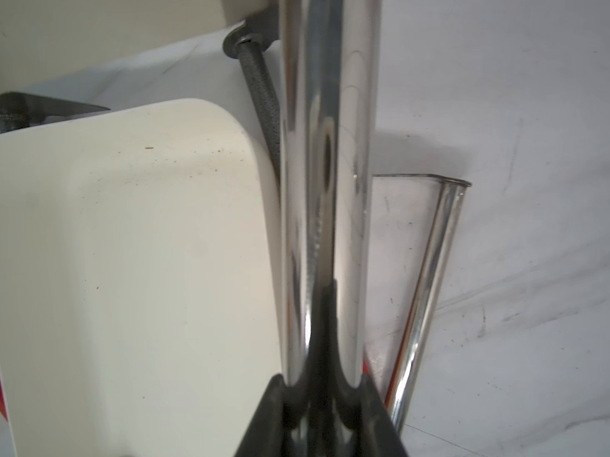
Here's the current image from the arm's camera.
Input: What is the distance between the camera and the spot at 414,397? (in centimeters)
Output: 26.4 centimeters.
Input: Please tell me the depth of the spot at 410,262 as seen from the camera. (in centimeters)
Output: 25.4 centimeters.
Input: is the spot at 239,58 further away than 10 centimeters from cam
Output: Yes.
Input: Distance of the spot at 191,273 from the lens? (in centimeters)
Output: 29.2 centimeters.
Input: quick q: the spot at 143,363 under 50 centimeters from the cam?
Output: Yes.
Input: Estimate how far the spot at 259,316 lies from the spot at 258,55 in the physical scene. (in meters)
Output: 0.222 meters.
